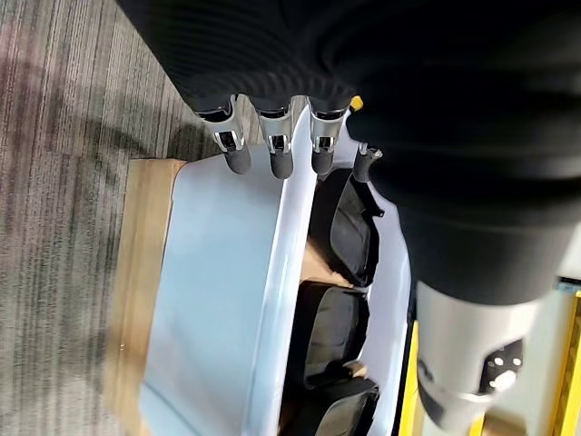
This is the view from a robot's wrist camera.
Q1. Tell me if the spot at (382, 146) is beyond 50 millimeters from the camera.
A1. yes

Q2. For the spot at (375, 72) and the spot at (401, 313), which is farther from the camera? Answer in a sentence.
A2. Between the spot at (401, 313) and the spot at (375, 72), the one that lies farther from the camera is the spot at (401, 313).

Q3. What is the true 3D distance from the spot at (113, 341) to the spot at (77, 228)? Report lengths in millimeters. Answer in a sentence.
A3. The 3D distance between the spot at (113, 341) and the spot at (77, 228) comes to 205 millimeters.

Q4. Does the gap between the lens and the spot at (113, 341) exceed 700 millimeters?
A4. no

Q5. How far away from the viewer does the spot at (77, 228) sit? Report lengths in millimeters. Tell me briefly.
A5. The spot at (77, 228) sits 433 millimeters from the camera.

